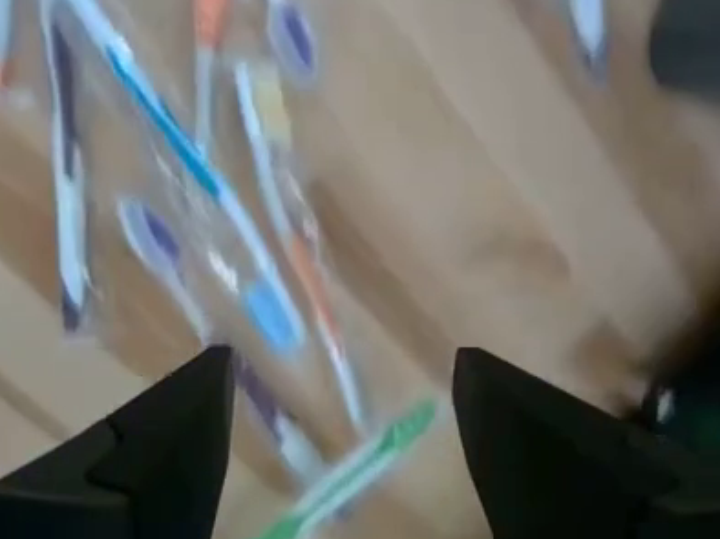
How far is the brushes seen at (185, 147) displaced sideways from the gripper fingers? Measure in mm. left by 50 mm
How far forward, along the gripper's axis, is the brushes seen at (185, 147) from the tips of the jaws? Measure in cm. about 13.4 cm
